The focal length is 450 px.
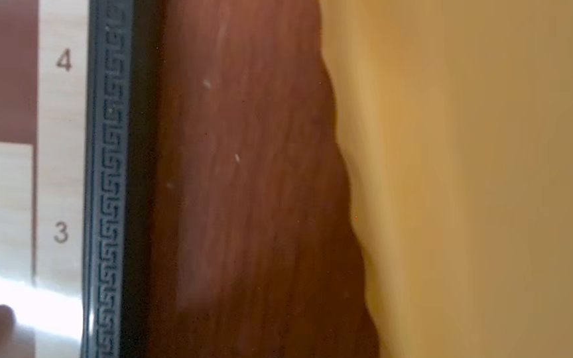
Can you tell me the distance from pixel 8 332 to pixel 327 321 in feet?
0.228

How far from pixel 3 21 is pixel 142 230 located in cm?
4.8

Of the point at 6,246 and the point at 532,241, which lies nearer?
the point at 6,246

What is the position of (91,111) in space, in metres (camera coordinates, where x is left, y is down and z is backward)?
(0.037, -0.012, -0.079)

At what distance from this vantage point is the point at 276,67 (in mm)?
96

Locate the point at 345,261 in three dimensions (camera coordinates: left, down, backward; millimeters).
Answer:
(-11, 17, -105)

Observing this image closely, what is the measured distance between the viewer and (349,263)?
0.346 ft

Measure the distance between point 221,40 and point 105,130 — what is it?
0.031 metres

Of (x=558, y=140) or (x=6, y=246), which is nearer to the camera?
(x=6, y=246)

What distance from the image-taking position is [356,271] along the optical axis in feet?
0.347

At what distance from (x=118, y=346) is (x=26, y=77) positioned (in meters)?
0.054

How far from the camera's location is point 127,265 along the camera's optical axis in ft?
0.284

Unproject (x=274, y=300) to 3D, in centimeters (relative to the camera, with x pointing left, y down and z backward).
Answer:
(0.4, 2.5, -10.5)

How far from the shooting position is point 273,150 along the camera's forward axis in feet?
0.324

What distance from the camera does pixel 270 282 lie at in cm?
10.4

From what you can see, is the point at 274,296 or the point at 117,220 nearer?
the point at 117,220

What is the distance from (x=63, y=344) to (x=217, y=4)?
0.074 meters

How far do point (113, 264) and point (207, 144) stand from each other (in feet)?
0.102

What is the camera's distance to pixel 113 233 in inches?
3.30

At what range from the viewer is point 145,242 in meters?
0.094

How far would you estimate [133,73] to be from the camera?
0.080 metres
